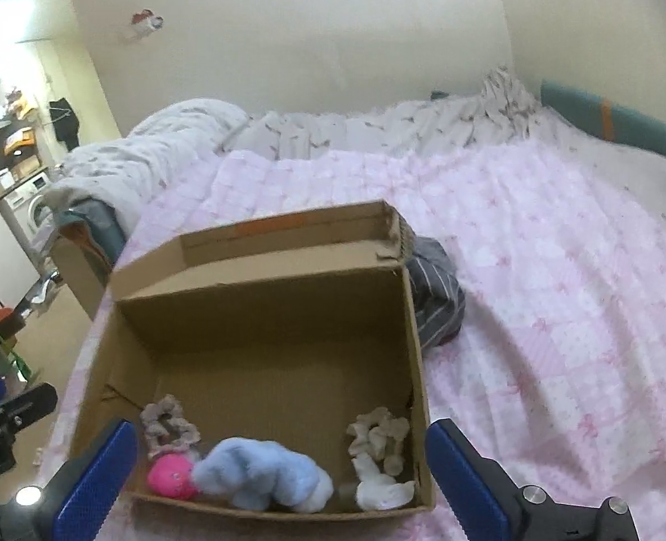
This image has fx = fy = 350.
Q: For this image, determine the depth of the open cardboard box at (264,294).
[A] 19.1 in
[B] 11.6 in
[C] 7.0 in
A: [B] 11.6 in
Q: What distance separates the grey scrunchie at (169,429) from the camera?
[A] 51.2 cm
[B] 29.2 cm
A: [B] 29.2 cm
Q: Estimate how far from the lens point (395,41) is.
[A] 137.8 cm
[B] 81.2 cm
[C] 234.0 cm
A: [A] 137.8 cm
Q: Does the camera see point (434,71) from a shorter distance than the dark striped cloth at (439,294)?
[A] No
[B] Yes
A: [A] No
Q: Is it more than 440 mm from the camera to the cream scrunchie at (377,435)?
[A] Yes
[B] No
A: [B] No
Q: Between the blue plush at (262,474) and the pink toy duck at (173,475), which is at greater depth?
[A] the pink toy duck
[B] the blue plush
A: [A] the pink toy duck
